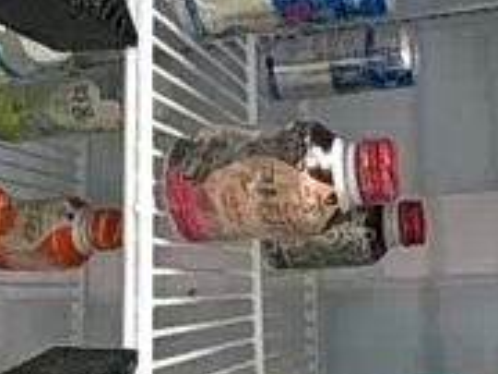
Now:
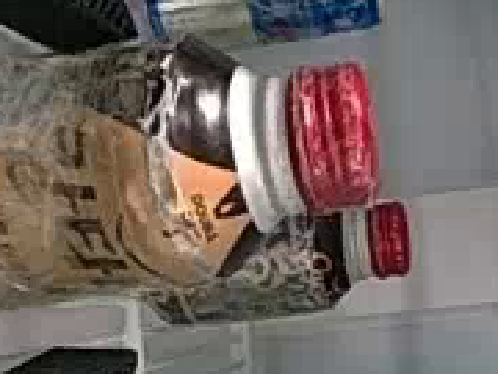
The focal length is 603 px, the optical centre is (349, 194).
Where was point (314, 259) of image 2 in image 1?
[364, 231]
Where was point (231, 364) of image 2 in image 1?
[304, 305]
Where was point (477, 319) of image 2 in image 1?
[479, 286]
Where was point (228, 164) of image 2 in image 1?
[331, 183]
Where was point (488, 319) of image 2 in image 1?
[487, 286]
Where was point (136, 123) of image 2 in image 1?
[295, 165]
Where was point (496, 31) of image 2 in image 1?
out of view
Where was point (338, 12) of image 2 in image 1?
[388, 78]
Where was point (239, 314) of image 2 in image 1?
[317, 264]
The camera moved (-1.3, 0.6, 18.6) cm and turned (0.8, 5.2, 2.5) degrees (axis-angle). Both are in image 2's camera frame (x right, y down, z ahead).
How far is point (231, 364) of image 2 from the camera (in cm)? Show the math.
In image 1: (304, 305)
Lens distortion: small
Corrected for the turn = (304, 305) rotated by (-0.8, -5.2, -2.5) degrees = (253, 318)
Shift in y = 318 - 364 = -46 px
Pixels from centre = 318 - 194 = 124 px
Depth = (focal length × move down - pixels from centre × move ahead) / shift = (603 × 0.6 - 124 × 18.6) / (-46) = (361.8 - 2306.4) / (-46) = -1944.6 / (-46) = 42.3 cm
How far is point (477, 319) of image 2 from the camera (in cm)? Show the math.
In image 1: (479, 286)
Lens distortion: small
Corrected for the turn = (479, 286) rotated by (-0.8, -5.2, -2.5) degrees = (427, 289)
Shift in x = 427 - 477 = -50 px
Pixels from centre = 427 - 349 = 78 px
Depth = (focal length × move right - pixels from centre × move ahead) / shift = (603 × (-1.3) - 78 × 18.6) / (-50) = (-783.9 - 1450.8) / (-50) = -2234.7 / (-50) = 44.7 cm
